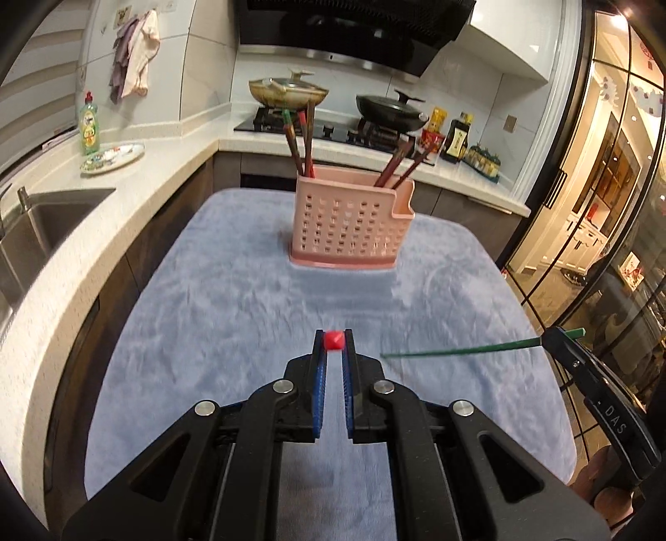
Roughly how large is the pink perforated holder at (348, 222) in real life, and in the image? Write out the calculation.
Actual size ≈ 16.1 cm
Edge pixels: (348, 268), (358, 170)
Size in pixels = √((358 - 348)² + (268 - 170)²) = 99 px
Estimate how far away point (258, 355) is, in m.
0.279
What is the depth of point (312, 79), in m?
1.013
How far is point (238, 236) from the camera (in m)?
0.433
